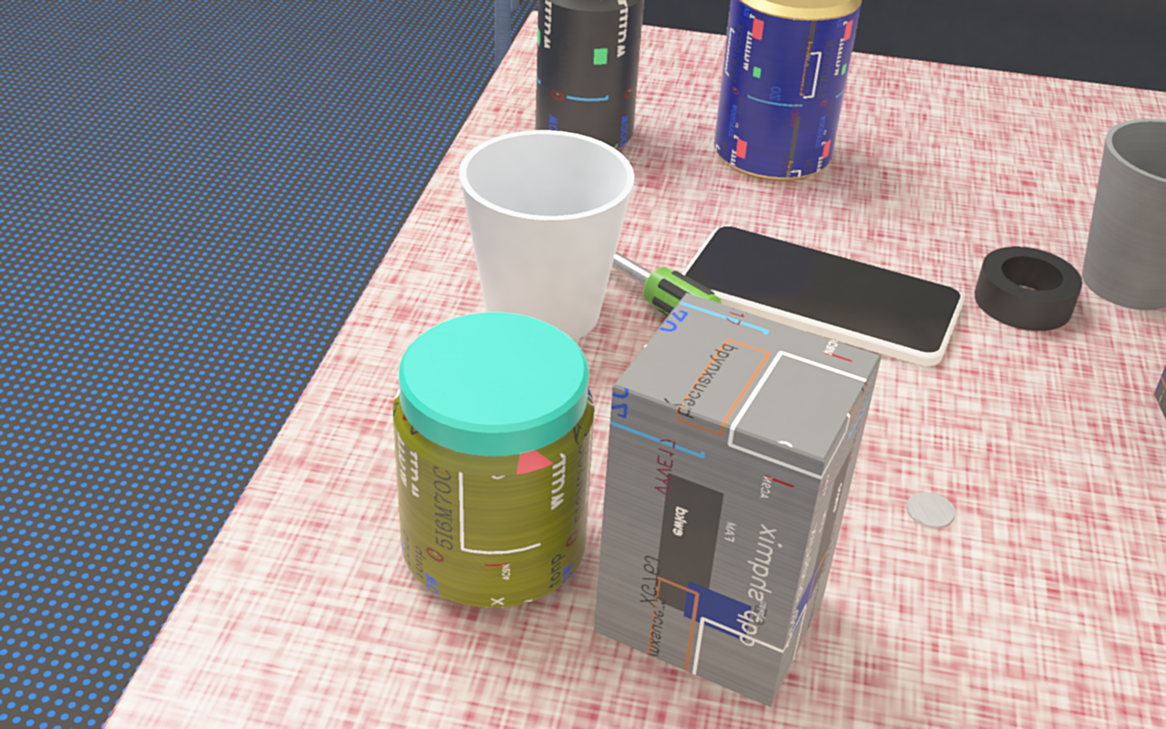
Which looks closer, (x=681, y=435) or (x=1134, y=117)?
(x=681, y=435)

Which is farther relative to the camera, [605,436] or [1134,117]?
[1134,117]

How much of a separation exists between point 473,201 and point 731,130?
0.233 metres

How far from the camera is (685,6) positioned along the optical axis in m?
1.079

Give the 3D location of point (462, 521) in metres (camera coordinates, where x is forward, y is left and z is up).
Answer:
(0.474, 0.045, -0.058)

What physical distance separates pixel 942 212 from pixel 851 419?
374 mm

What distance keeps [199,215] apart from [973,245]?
4.922 ft

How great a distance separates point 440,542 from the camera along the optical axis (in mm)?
486

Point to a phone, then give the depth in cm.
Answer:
[829, 294], 67.4 cm

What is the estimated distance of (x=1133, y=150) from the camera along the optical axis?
69.2 cm

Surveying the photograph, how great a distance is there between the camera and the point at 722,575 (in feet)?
1.475

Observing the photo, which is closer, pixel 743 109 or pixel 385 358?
pixel 385 358

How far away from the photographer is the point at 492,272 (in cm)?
62.0

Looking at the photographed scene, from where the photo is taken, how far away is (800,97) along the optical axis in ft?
2.429

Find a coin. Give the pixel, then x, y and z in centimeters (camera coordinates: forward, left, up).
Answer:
[930, 510], at (56.0, -15.2, -6.4)

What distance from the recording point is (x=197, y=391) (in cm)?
165.8

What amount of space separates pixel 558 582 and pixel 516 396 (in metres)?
0.090

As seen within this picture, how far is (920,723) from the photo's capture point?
47.5cm

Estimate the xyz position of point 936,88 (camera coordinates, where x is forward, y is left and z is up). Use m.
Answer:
(0.888, -0.245, 0.190)
